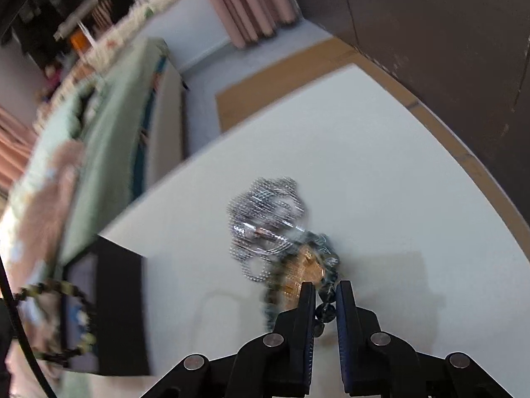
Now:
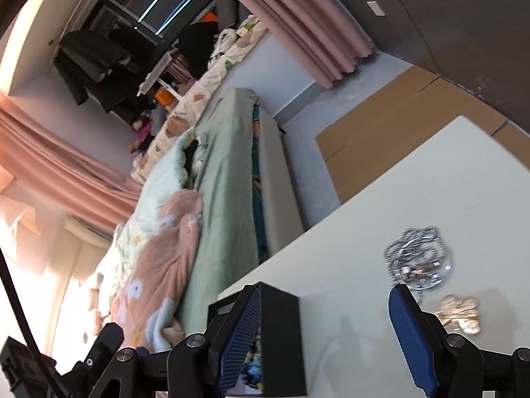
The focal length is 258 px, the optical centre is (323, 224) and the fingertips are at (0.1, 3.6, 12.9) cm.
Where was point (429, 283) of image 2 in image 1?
[275, 247]
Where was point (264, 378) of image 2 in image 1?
[99, 354]
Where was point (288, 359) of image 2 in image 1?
[126, 330]
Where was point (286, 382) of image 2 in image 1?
[124, 357]
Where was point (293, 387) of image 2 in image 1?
[132, 364]
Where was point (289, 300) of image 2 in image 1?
[130, 262]
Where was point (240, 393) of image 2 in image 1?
[84, 366]
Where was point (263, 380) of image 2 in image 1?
[98, 356]
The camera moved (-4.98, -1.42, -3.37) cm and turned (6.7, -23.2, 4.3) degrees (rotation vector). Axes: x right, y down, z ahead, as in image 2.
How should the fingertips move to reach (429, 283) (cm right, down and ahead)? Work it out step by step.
In image 1: (275, 247)
Lens distortion: too large to triangulate
Depth by eye ~ 20.1 cm
Right of the camera ~ 9.0 cm
Down from the camera ~ 5.0 cm
Offset = (right, down, depth) - fingertips = (9.0, 5.0, 20.1) - (0.1, 3.6, 12.9) = (8.9, 1.4, 7.2) cm
Between the fingers? no
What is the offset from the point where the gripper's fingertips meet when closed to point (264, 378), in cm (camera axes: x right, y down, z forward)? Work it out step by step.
In image 1: (99, 354)
Lens distortion: too large to triangulate
Depth by eye ~ 19.1 cm
Right of the camera ~ -5.1 cm
Down from the camera ~ 13.4 cm
Offset = (right, down, depth) - fingertips = (-5.1, 13.4, 19.1) - (0.1, 3.6, 12.9) = (-5.2, 9.8, 6.2) cm
Between the fingers? no
